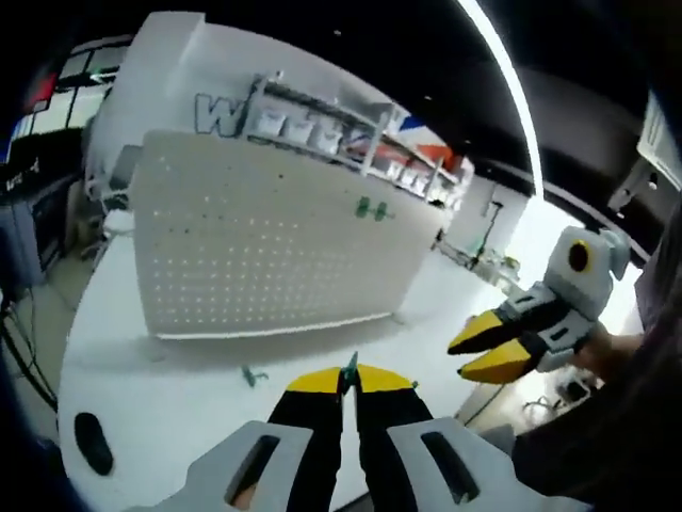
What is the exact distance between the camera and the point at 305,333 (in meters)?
0.515

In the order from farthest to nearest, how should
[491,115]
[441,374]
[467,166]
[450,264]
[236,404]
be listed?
[467,166] → [491,115] → [450,264] → [441,374] → [236,404]

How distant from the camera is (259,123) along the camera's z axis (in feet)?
5.487

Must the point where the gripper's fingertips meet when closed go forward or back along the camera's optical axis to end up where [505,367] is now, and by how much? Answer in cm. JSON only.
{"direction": "back", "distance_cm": 2.2}

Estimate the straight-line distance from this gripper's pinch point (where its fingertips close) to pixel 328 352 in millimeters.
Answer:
395

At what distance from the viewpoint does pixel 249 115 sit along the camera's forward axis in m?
1.588

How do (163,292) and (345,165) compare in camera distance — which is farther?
(345,165)

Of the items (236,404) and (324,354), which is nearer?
(236,404)

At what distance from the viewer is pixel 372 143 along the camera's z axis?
244.0cm

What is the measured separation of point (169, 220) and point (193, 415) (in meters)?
0.296

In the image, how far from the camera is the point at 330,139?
7.100ft

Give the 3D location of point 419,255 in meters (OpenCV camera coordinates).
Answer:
(0.224, -0.016, 0.648)

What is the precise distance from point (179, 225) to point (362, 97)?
3331 millimetres

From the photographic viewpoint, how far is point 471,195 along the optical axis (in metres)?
4.504

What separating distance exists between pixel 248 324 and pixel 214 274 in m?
0.144

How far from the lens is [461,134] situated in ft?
10.729

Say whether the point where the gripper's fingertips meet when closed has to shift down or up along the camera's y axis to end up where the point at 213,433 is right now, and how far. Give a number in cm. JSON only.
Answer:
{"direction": "down", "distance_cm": 20.5}

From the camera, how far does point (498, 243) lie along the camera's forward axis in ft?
14.091

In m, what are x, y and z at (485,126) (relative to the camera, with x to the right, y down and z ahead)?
(2.255, -2.144, 2.617)

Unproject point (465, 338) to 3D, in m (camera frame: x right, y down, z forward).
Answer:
(0.082, 0.053, 0.131)

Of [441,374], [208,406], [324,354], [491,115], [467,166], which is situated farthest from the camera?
[467,166]

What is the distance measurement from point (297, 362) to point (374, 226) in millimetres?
329

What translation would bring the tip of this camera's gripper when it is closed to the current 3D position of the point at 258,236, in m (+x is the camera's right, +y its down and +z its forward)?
(-0.136, -0.090, 0.223)

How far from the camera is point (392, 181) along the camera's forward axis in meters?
3.109

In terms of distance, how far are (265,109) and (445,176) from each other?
3.337m

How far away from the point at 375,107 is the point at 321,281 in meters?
3.050

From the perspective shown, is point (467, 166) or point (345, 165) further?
point (467, 166)
